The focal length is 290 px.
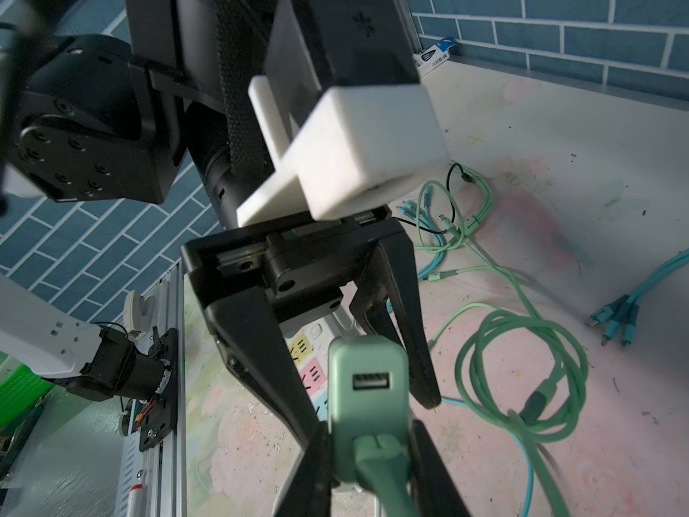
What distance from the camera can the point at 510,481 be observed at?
213 millimetres

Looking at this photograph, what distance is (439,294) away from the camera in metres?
0.324

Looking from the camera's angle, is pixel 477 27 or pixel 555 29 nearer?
pixel 555 29

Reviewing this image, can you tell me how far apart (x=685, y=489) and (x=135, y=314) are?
0.828 metres

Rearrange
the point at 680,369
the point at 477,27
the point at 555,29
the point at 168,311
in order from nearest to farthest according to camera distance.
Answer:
the point at 680,369 < the point at 555,29 < the point at 477,27 < the point at 168,311

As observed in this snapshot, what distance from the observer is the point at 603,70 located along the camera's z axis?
35.6cm

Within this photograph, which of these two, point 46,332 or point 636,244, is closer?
point 636,244

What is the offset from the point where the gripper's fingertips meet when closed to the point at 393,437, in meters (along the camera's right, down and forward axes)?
(0.008, -0.004, -0.009)

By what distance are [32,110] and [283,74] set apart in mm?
119

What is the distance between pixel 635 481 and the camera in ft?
0.578

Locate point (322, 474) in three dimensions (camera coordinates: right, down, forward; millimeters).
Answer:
(-5, 50, 71)

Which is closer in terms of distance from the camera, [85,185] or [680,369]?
[85,185]

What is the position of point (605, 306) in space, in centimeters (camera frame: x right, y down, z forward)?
(22.2, 3.8, 22.9)

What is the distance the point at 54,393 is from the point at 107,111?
3.078 ft

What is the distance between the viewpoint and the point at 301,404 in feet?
0.342

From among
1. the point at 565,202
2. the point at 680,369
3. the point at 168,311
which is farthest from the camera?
the point at 168,311

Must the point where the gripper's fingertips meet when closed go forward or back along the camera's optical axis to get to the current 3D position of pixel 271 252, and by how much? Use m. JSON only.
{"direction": "forward", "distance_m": 0.020}

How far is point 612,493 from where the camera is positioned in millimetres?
179

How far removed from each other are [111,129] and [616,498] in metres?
0.350

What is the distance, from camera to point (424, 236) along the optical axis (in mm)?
377

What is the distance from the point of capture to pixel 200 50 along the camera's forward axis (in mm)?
115

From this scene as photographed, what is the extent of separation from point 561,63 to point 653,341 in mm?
379

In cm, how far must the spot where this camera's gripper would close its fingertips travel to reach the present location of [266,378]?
3.8

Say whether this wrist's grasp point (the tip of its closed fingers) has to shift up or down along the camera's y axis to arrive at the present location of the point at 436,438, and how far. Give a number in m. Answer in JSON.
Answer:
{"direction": "down", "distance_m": 0.100}

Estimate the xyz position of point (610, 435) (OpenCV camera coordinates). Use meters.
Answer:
(0.195, 0.121, 0.193)

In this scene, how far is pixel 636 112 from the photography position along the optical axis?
302 millimetres

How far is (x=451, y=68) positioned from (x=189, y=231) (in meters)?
0.650
